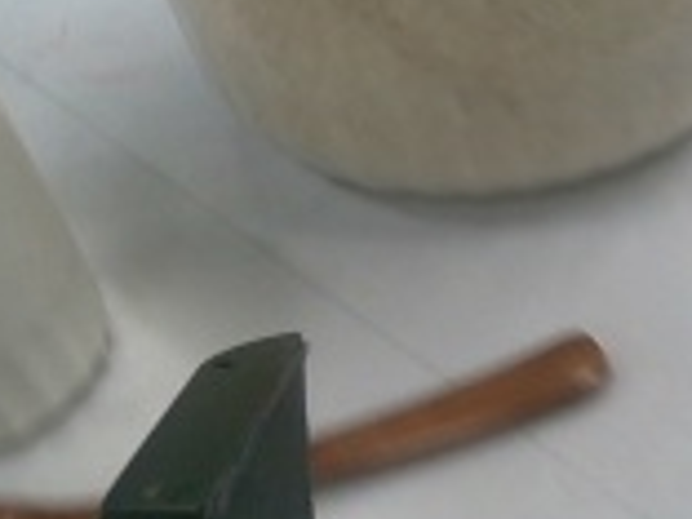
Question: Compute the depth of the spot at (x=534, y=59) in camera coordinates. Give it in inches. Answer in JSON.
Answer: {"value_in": 8.2}

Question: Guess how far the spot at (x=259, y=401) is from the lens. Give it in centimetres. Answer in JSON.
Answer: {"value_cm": 8.9}

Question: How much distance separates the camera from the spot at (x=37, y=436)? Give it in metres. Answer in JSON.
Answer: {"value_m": 0.232}

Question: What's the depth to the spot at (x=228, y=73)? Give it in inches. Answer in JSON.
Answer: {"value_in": 9.9}

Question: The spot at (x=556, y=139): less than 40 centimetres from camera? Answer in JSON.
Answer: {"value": true}

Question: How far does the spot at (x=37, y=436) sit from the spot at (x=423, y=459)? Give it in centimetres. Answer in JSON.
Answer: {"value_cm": 9.3}

